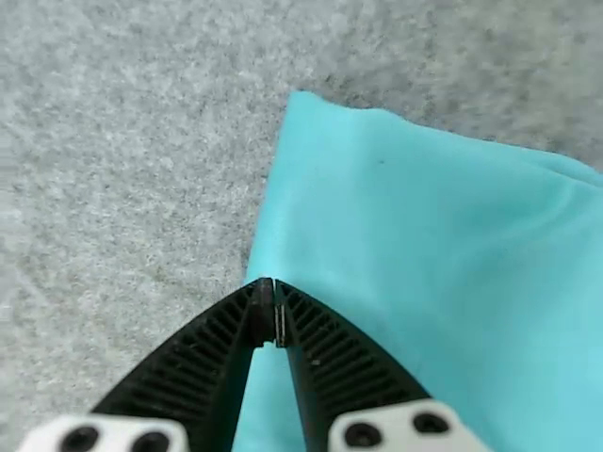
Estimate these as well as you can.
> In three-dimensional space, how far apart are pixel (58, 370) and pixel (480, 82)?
193 mm or so.
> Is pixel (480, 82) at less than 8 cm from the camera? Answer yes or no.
No.
